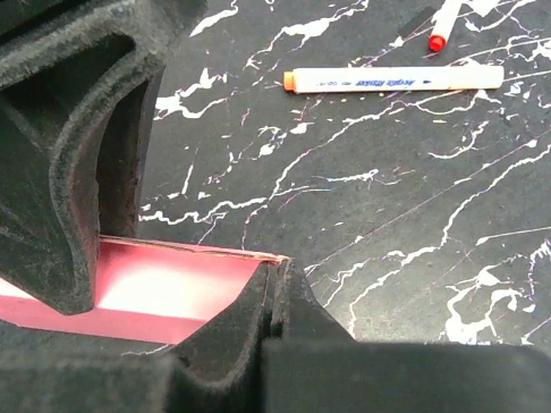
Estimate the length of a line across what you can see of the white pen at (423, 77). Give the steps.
Physical size ≈ 12.2 cm
Endpoints: (283, 81), (502, 76)
Size in the image = √((502 - 283)² + (81 - 76)²) = 219 px
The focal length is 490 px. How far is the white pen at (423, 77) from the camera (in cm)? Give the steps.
Depth = focal length × physical size / size in the image = 490 × 12.2 / 219 = 27.3 cm
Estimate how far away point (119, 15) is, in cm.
6.6
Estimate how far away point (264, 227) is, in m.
0.250
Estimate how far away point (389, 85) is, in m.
0.272
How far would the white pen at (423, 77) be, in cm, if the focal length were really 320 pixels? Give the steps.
Depth = focal length × physical size / size in the image = 320 × 12.2 / 219 = 17.8 cm
